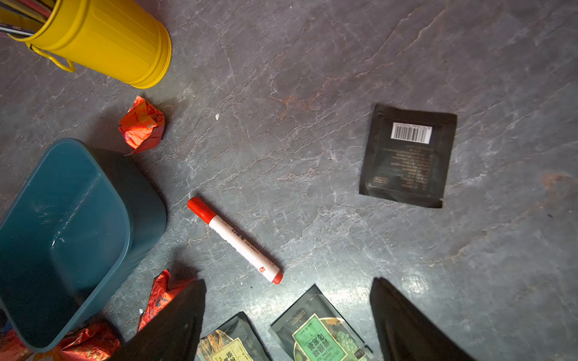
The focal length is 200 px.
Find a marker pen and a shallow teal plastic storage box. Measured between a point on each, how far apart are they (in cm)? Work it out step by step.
Marker pen: at (227, 232), depth ≈ 24.5 cm
Shallow teal plastic storage box: at (85, 222), depth ≈ 31.5 cm
Offset across the image ≈ 24.2 cm
Depth offset = 31.5 - 24.5 = 7.0 cm
Distance = √(offset across the image² + depth offset²) = √(24.2² + 7.0²) = 25.2 cm
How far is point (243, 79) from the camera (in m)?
0.254
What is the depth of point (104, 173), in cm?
22.2
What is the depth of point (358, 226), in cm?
22.3
